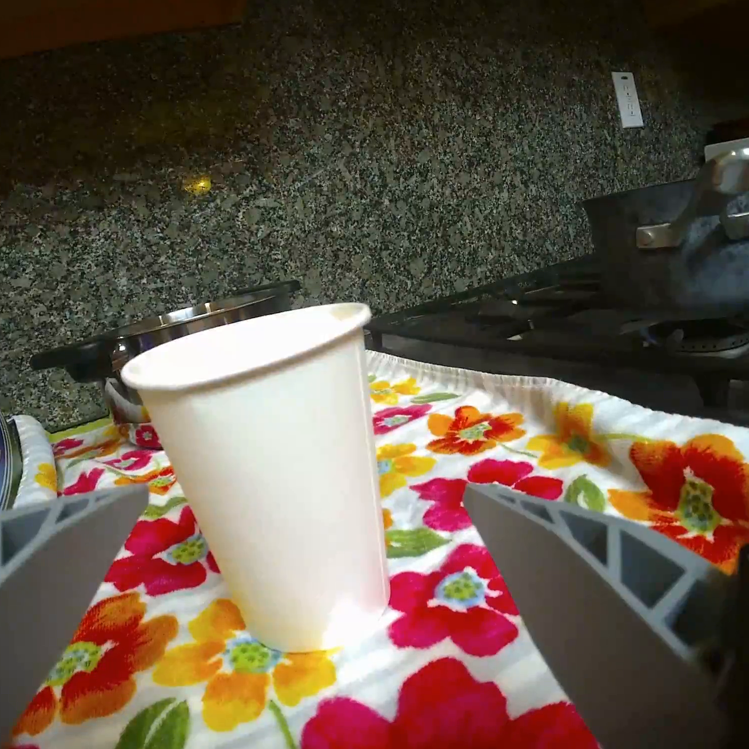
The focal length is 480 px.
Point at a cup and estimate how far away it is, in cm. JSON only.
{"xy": [273, 485], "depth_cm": 13.7}
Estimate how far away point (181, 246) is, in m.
0.61
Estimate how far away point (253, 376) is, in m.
0.13
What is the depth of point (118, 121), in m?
0.57
